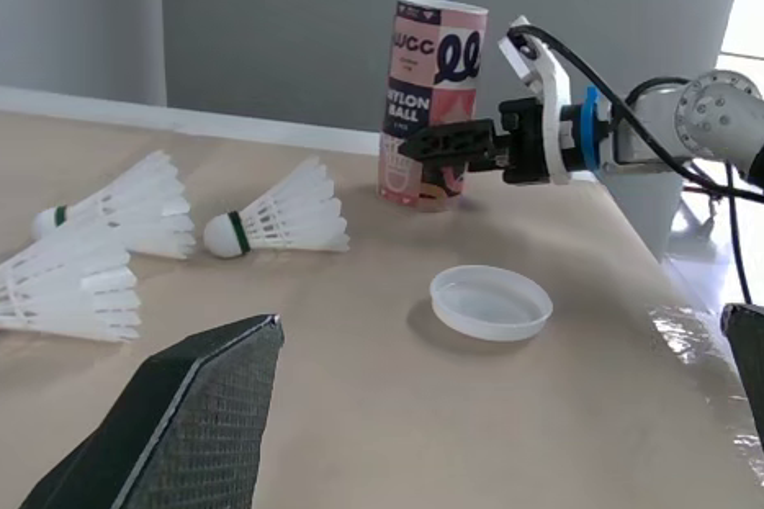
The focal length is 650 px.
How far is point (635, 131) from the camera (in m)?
0.433
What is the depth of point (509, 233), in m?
0.473
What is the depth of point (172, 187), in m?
0.377
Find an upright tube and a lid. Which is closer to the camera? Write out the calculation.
Upright tube: at (437, 58), depth: about 45.4 cm
Lid: at (491, 303), depth: about 36.5 cm
Comparison: 36.5 < 45.4
Closer to the camera: lid
